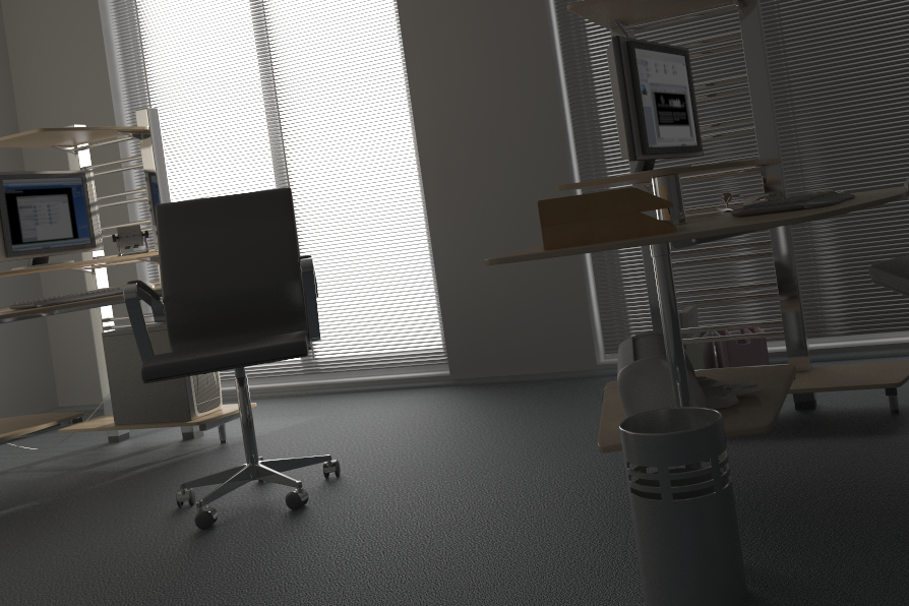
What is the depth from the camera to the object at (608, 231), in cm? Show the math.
Edge pixels: (542, 238), (669, 222)
Actual size across the view ≈ 31.1 cm
Apparent size = sqrt((669 - 542)^2 + (238 - 222)^2) = 128 px
Focal length ≈ 900 px
Distance from the camera = focal length * actual size / apparent size = 900 * 31.1 / 128 = 218.7 cm
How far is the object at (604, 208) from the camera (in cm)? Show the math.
Edge pixels: (539, 217), (669, 201)
Actual size across the view ≈ 31.9 cm
Apparent size = sqrt((669 - 539)^2 + (217 - 201)^2) = 131 px
Distance from the camera = focal length * actual size / apparent size = 900 * 31.9 / 131 = 219.2 cm
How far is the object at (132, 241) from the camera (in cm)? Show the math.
Edge pixels: (111, 235), (148, 235)
Actual size across the view ≈ 17.1 cm
Apparent size = 148 - 111 = 37 px
Distance from the camera = focal length * actual size / apparent size = 900 * 17.1 / 37 = 415.9 cm
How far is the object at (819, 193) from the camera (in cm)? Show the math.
Edge pixels: (807, 194), (836, 190)
Actual size across the view ≈ 9.8 cm
Apparent size = sqrt((836 - 807)^2 + (194 - 190)^2) = 29 px
Distance from the camera = focal length * actual size / apparent size = 900 * 9.8 / 29 = 304.1 cm
